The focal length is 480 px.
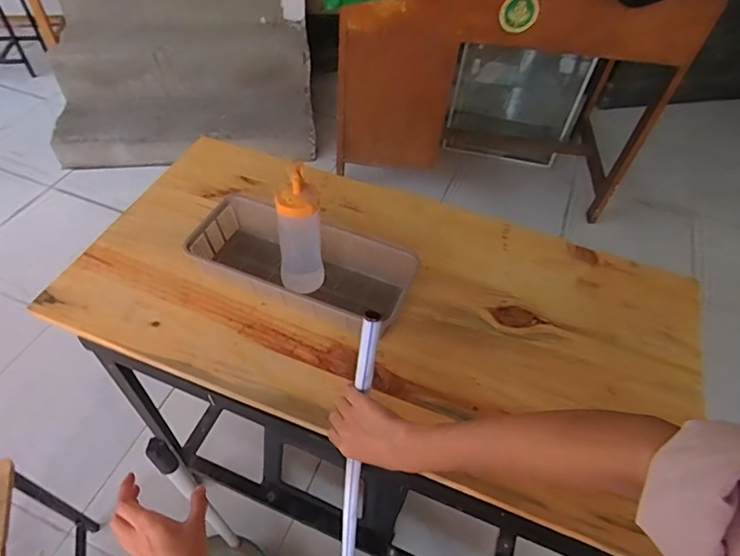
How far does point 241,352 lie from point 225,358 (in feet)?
0.075

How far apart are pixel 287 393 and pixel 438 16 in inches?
51.51

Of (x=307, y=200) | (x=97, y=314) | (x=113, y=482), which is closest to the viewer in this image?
(x=307, y=200)

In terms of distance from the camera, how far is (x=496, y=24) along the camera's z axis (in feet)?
4.956

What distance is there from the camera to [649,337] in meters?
0.758

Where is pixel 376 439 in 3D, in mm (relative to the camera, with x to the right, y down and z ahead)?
(7, 164, 477)

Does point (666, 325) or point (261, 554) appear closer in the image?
point (666, 325)

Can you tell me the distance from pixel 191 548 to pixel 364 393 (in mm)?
228

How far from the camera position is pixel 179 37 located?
1953 millimetres

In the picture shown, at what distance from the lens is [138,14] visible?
2138 mm

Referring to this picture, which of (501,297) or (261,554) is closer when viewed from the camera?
(501,297)

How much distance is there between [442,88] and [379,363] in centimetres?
138.1

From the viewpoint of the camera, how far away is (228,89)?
2.052m

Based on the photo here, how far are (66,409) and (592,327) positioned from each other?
1.354 meters

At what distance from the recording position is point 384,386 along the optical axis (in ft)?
2.162

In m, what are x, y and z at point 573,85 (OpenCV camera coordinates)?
(1.030, -0.966, 2.511)

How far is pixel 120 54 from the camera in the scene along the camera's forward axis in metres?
1.936

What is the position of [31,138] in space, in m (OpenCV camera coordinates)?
(-1.489, -0.607, 2.080)

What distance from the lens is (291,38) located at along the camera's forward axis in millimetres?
1975

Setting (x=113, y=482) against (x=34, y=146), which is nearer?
(x=113, y=482)

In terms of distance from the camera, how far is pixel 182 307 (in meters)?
0.721

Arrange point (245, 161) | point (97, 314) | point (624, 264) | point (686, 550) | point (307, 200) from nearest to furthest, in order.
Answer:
point (686, 550) → point (307, 200) → point (97, 314) → point (624, 264) → point (245, 161)

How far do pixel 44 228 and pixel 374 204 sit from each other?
1615 millimetres
